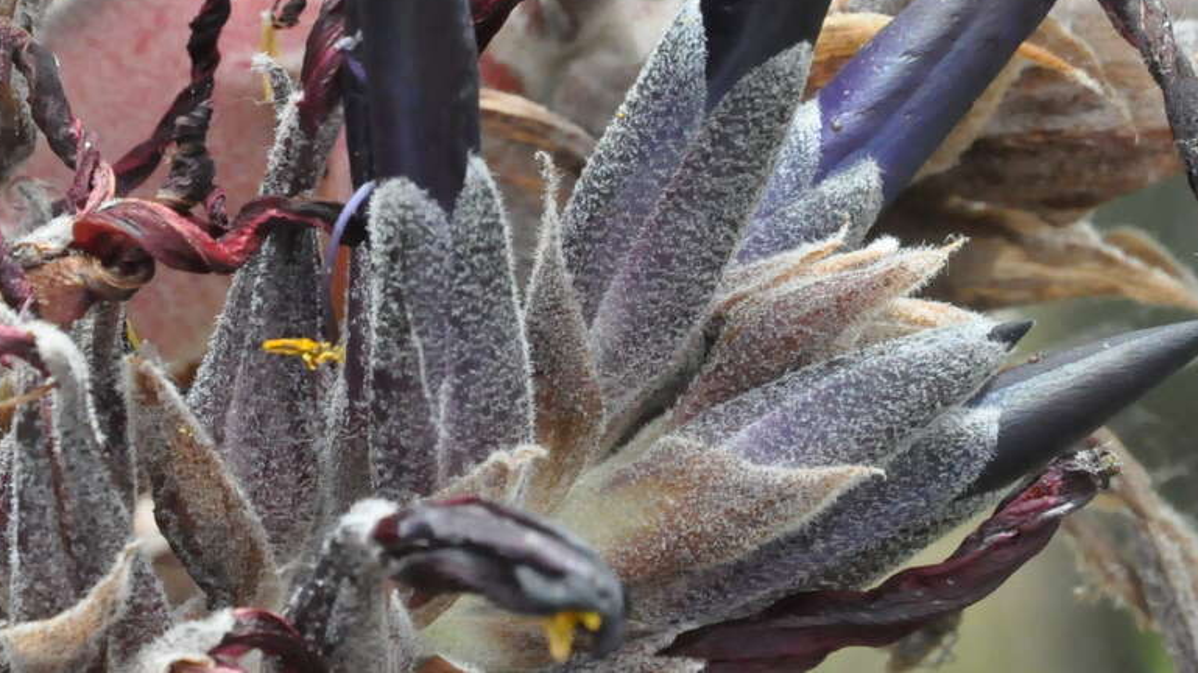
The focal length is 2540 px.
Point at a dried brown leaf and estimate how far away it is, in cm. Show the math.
Pixel: (560, 363)
Edges: (546, 159), (560, 500)
Size in the image = √((560 - 546)² + (500 - 159)²) = 341 px
Actual size ≈ 2.2 cm
Distance from the camera = focal length × actual size / size in the image = 2540 × 2.2 / 341 = 16.4 cm
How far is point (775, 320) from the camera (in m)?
0.166
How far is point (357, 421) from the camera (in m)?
0.160
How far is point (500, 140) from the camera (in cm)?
20.9
